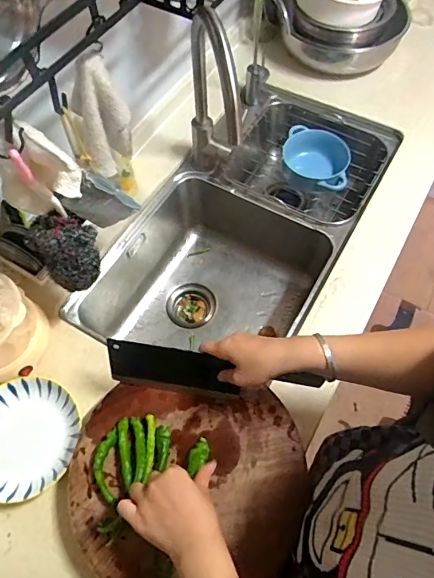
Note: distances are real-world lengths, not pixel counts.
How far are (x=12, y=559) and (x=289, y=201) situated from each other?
866 mm

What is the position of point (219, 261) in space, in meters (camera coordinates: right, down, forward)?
(0.005, -0.067, 1.038)

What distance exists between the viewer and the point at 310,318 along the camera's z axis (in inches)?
29.15

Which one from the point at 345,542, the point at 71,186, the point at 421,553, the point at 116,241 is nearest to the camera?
the point at 421,553

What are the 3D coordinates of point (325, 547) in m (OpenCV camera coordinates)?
(0.106, 0.253, 0.422)

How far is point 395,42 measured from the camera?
38.85 inches

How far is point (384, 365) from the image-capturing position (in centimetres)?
49.8

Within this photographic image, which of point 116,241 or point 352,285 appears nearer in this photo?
point 352,285

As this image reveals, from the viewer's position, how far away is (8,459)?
65.2 centimetres

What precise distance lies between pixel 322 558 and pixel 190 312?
657 mm

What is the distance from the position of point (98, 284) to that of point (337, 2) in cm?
77.2

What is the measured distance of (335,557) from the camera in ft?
1.311

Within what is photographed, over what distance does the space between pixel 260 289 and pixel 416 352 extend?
1.752ft

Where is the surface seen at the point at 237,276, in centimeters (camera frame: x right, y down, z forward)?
(4.8, -2.9, 102.1)

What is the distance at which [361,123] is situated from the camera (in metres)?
0.971

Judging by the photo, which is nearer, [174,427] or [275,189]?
[174,427]

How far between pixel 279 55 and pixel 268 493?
39.73 inches

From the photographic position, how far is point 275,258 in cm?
100.0

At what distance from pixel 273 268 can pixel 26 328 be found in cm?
55.3

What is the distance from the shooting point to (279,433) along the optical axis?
1.996 ft

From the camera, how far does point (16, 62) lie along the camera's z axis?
44.2 cm

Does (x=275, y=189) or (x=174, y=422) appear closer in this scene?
(x=174, y=422)

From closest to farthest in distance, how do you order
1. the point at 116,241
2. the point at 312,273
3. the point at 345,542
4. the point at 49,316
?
the point at 345,542 → the point at 49,316 → the point at 116,241 → the point at 312,273
